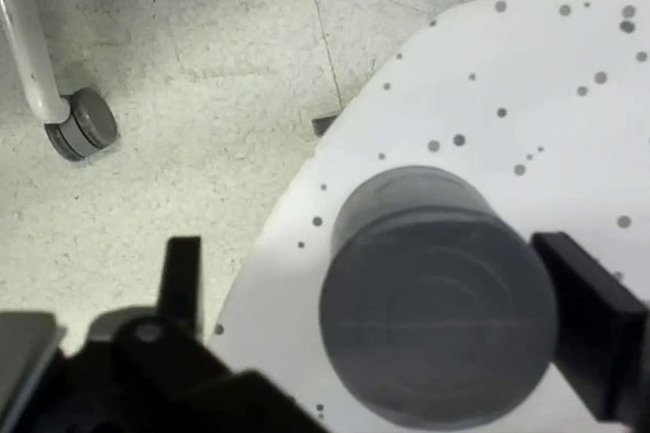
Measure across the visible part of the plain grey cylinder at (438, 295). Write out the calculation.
Real size ≈ 4.1 cm
Endpoints: (343, 384), (510, 229)
Size in pixels = √((510 − 343)² + (384 − 229)²) = 228 px
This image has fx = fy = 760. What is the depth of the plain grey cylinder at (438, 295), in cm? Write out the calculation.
Distance = focal length × real size ÷ size in pixels = 760 × 4.1 ÷ 228 = 13.7 cm
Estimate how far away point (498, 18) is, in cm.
18.7
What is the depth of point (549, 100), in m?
0.187
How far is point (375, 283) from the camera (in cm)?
13.6
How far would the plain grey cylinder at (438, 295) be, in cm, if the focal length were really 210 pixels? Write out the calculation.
Distance = focal length × real size ÷ size in pixels = 210 × 4.1 ÷ 228 = 3.8 cm
